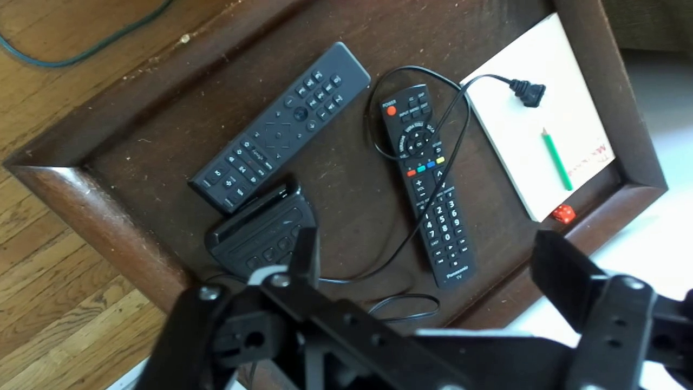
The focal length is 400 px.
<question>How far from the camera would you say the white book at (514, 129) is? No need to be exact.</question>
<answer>Approximately 42 centimetres.</answer>
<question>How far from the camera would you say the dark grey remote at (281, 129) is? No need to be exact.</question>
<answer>Approximately 34 centimetres.</answer>
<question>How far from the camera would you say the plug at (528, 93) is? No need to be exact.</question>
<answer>Approximately 40 centimetres.</answer>
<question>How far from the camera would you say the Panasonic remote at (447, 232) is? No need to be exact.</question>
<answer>Approximately 41 centimetres.</answer>
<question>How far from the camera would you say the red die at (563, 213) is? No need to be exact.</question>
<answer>Approximately 46 centimetres.</answer>
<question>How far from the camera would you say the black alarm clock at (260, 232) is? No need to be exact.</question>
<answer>Approximately 34 centimetres.</answer>
